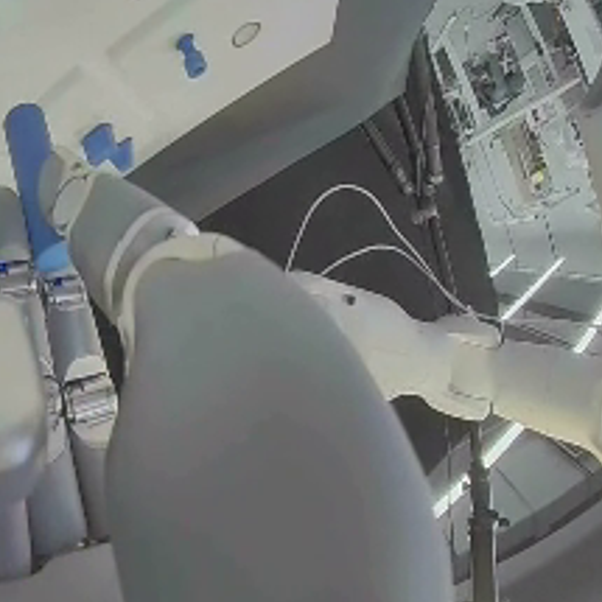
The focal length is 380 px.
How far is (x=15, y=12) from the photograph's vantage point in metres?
0.114

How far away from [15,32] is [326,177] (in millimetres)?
666

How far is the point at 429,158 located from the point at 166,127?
591 millimetres

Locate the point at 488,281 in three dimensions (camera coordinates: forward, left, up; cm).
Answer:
(149.4, -75.8, 6.3)

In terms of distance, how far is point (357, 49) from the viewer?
39.3cm

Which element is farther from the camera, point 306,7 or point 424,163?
point 424,163

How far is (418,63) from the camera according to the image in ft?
2.237

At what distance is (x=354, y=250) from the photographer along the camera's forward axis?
2.605 feet

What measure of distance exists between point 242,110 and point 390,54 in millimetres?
230

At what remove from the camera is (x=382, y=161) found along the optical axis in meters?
0.779

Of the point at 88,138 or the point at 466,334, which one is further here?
the point at 466,334

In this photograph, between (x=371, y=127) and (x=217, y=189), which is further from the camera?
(x=371, y=127)

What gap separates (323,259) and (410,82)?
335 mm

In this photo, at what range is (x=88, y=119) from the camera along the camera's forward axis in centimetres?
21.4

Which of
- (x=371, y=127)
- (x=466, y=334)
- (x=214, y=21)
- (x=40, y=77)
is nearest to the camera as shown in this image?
(x=40, y=77)

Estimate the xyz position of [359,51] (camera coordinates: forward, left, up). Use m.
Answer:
(0.402, -0.079, 0.217)

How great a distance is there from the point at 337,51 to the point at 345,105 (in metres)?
0.197

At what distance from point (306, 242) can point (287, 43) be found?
18.71 inches

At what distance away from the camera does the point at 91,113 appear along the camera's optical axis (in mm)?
212

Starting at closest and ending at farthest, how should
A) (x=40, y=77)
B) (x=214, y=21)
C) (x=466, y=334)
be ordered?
(x=40, y=77), (x=214, y=21), (x=466, y=334)

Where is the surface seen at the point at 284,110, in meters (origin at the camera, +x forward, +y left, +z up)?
(0.441, 0.012, 0.181)

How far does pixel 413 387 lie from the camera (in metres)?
0.479

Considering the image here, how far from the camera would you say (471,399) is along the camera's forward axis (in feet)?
1.704
